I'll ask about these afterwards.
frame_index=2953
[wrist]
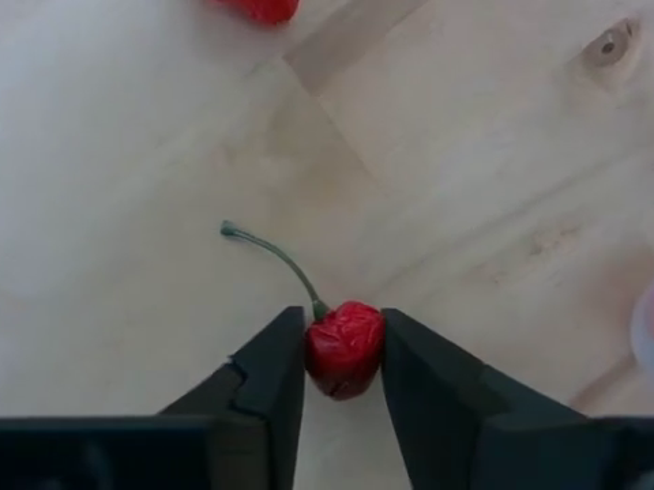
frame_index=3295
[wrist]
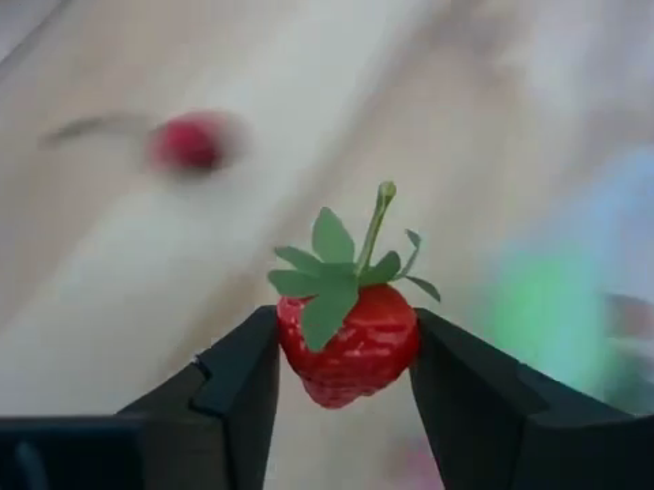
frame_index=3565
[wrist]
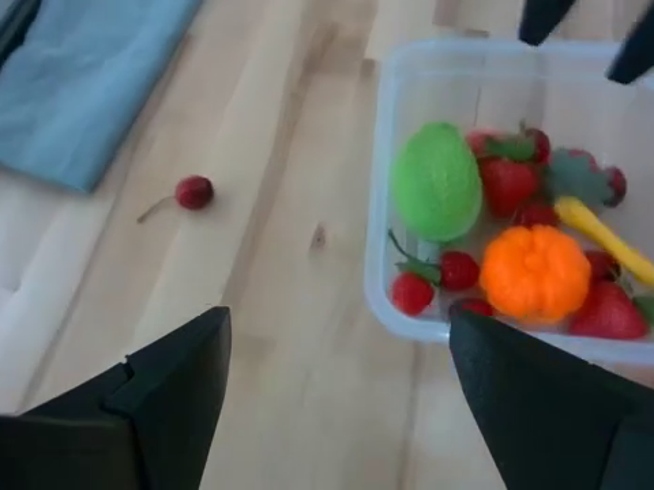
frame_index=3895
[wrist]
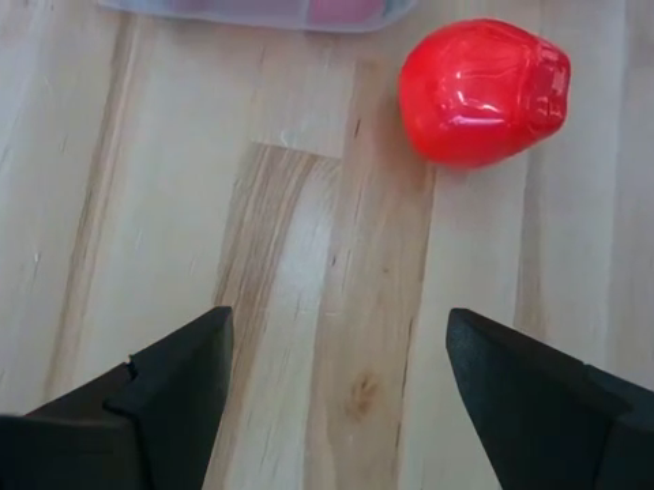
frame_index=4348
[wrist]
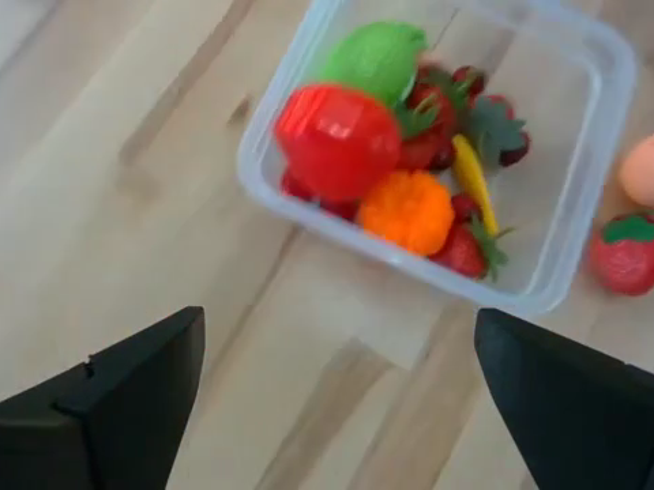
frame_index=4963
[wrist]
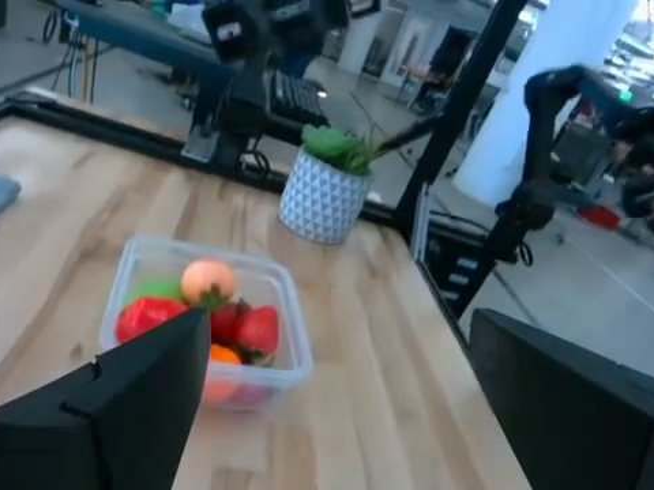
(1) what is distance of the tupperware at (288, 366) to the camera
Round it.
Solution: Its depth is about 0.37 meters.
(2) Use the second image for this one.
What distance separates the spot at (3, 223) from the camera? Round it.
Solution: About 0.13 meters from the camera.
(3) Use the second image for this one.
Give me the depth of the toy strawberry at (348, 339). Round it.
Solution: Roughly 0.09 meters from the viewpoint.
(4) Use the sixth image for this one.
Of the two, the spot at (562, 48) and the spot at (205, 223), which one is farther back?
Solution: the spot at (562, 48)
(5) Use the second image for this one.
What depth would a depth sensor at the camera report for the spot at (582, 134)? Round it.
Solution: 0.25 meters, roughly.
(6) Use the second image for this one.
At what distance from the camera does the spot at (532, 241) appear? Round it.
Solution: Maybe 0.23 meters.
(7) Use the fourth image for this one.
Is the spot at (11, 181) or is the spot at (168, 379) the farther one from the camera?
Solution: That would be the spot at (11, 181).
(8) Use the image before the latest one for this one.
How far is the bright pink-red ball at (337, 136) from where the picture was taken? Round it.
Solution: Estimated at 0.21 meters.
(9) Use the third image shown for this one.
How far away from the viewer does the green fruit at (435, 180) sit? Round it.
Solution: That's 0.24 meters.
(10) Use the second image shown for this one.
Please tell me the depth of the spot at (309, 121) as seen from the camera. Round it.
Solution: It's roughly 0.18 meters from the lens.
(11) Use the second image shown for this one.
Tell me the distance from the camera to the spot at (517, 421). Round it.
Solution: 0.06 meters from the camera.
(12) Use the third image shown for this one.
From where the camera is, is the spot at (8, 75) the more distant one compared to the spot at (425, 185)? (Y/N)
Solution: Y
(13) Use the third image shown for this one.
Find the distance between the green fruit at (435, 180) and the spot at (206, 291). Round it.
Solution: I get 0.15 meters.
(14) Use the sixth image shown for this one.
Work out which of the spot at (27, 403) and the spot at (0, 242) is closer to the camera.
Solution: The spot at (27, 403) is closest.
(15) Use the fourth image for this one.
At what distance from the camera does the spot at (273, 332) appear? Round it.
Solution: About 0.18 meters from the camera.
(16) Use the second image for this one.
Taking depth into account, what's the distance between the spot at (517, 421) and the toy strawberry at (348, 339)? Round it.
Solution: About 0.04 meters.
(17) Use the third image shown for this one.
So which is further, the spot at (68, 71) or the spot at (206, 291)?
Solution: Farther: the spot at (68, 71)
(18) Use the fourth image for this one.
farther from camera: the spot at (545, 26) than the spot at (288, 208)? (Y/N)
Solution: Y
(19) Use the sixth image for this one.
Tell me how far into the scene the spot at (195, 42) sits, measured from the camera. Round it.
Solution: Roughly 1.20 meters.
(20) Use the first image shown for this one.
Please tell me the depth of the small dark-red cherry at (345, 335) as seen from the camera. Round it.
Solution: About 0.10 meters from the camera.
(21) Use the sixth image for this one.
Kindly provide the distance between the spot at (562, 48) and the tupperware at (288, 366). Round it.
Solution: Around 3.70 meters, point to point.
